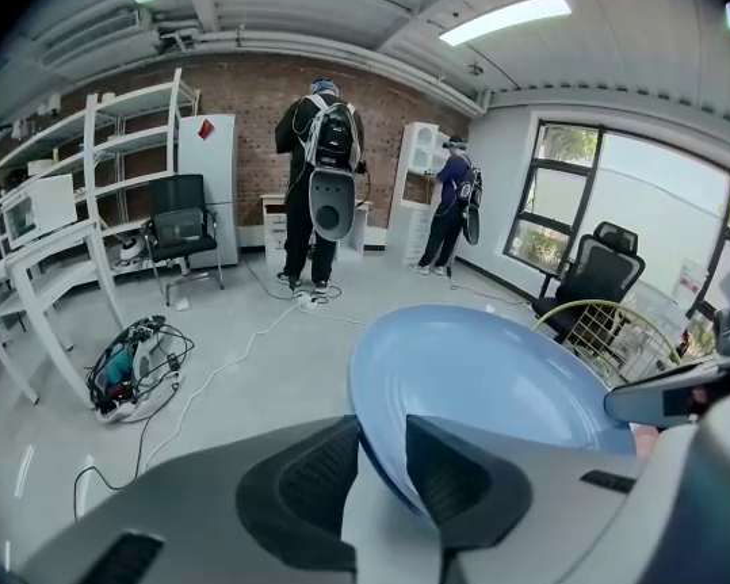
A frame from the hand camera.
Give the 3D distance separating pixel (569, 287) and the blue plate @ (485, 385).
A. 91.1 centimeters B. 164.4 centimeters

B

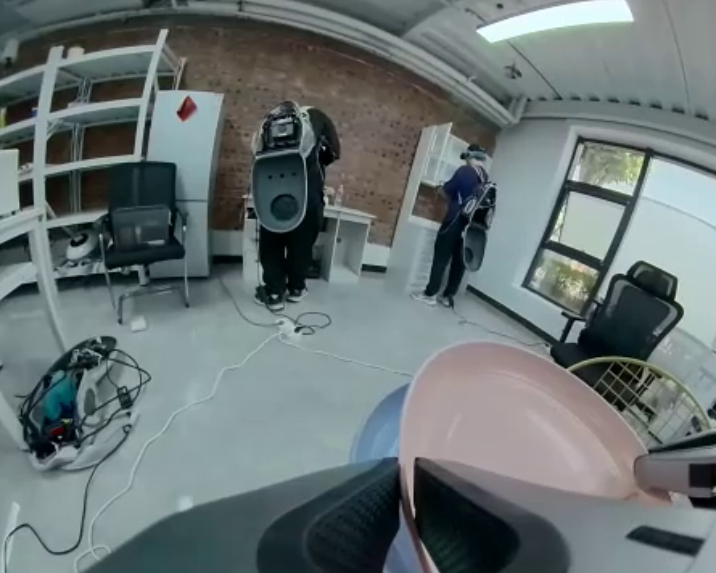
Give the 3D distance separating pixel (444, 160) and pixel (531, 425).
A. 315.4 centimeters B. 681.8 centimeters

A

